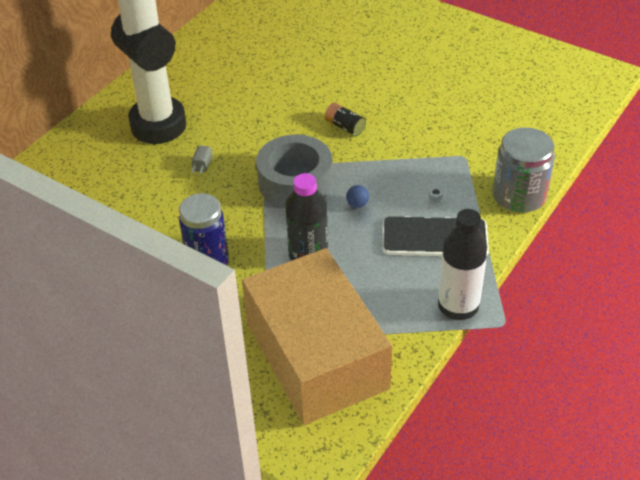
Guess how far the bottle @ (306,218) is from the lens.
1.35 m
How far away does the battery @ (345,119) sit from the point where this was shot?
1.60 m
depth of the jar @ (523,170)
1.42 m
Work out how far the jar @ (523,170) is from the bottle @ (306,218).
0.32 m
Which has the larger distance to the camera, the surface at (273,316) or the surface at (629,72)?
The surface at (629,72)
